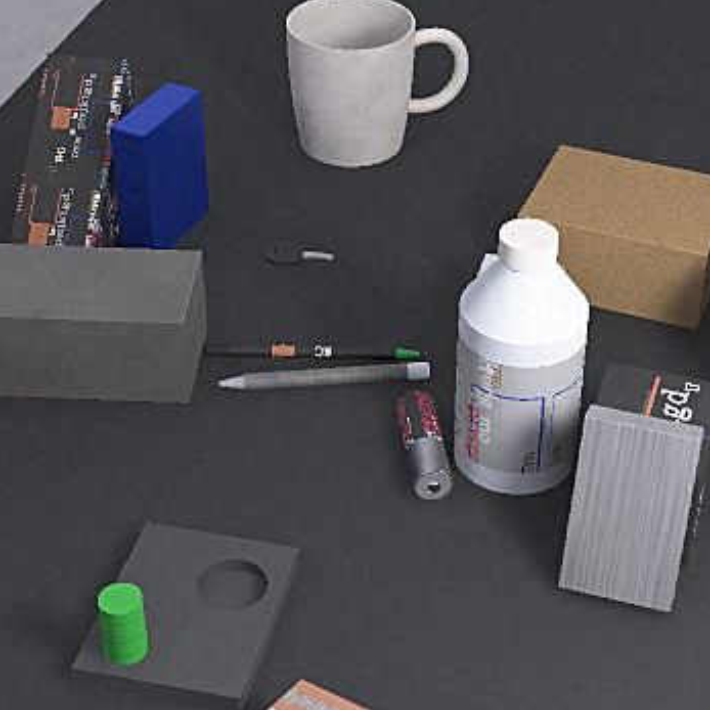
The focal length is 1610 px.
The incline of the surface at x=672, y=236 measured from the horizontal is 1 degree.
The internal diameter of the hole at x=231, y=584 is 3.5 centimetres.
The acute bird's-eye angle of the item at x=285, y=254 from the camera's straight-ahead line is 79 degrees.
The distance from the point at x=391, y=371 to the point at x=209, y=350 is 11.1 centimetres.
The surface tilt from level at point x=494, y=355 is 90 degrees.
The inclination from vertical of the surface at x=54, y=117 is 49 degrees.
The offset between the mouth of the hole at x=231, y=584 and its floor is 0.8 centimetres.
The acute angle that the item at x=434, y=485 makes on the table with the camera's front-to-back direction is 6 degrees.
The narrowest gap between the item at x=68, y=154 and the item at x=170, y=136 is 0.8 centimetres.
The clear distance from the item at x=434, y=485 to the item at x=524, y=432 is 0.6 centimetres.
